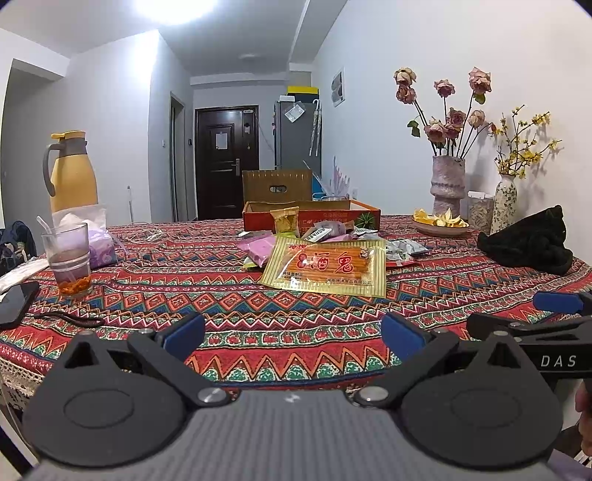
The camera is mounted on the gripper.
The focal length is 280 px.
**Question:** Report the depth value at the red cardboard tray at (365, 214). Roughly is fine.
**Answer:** 0.6 m.

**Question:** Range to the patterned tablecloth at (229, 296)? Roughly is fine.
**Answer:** 0.4 m.

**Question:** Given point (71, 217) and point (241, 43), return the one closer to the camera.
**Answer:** Point (71, 217).

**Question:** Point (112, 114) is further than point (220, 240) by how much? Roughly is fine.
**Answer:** 1.7 m.

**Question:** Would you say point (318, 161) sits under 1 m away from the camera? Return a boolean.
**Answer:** False

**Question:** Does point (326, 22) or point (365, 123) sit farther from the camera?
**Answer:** Point (326, 22).

